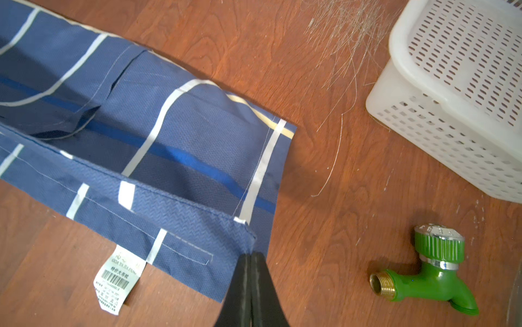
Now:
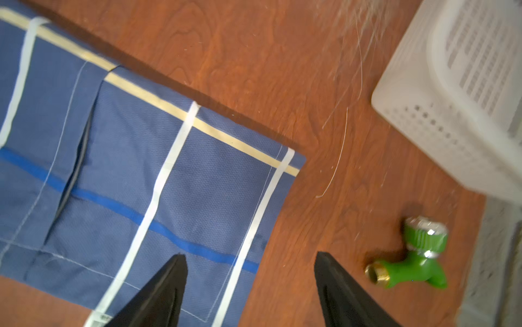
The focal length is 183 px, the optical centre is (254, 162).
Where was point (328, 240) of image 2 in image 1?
[324, 242]
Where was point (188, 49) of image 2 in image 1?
[201, 69]
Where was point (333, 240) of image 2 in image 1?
[331, 243]
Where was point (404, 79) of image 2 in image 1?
[385, 78]
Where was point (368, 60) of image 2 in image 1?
[362, 72]
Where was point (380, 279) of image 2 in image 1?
[384, 289]
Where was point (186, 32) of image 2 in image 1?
[200, 58]
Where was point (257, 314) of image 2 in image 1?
hidden
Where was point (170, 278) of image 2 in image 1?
on the gripper
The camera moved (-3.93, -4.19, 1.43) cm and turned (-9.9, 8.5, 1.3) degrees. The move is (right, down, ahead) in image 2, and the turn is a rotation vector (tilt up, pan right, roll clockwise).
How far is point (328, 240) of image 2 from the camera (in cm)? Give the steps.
Match in image 1: (324, 242)
Lens distortion: small
With the camera's turn undone = (324, 242) rotated by (9.9, -8.5, -1.3) degrees = (293, 203)
Parallax in y = 203 - 240 = -37 px
Pixels from centre = 203 - 162 = 41 px
Depth = (focal length * move down - pixels from centre * move ahead) / parallax = (183 * (-4.19) - 41 * 1.43) / (-37) = (-766.77 - 58.63) / (-37) = -825.4 / (-37) = 22.3 cm
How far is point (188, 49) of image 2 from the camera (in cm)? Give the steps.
Match in image 1: (201, 69)
Lens distortion: small, but non-square pixels can throw off triangulation
Depth by eye ~ 20.1 cm
